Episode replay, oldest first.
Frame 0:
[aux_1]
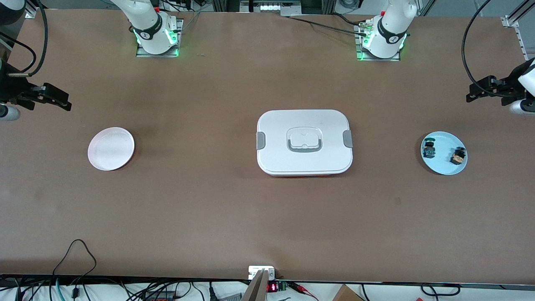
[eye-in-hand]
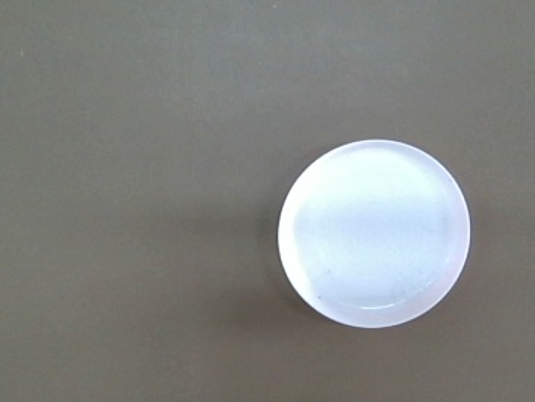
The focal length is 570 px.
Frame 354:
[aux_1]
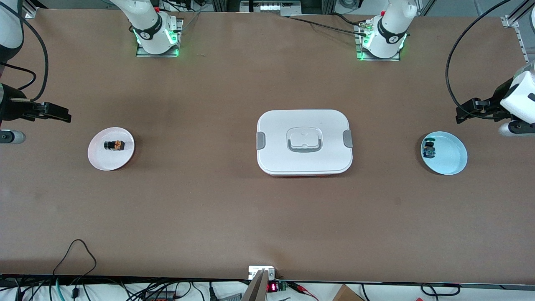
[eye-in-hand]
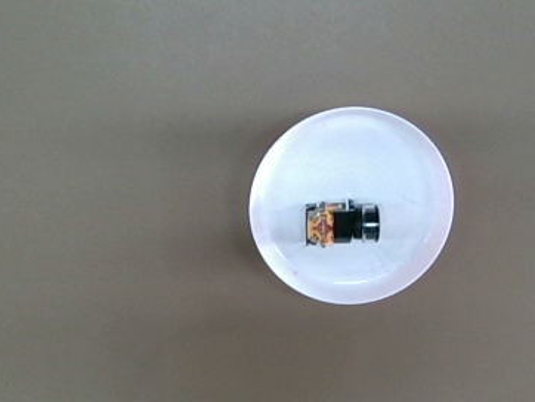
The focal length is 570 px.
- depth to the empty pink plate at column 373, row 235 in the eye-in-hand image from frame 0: 557 mm
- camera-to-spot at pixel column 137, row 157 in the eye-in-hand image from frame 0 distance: 564 mm
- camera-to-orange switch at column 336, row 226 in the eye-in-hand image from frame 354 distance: 501 mm
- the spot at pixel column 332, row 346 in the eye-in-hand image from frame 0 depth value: 579 mm
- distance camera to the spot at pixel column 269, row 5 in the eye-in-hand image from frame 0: 541 mm
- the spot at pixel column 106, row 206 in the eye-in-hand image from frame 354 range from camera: 537 mm
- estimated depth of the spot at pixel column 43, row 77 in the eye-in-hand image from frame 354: 510 mm
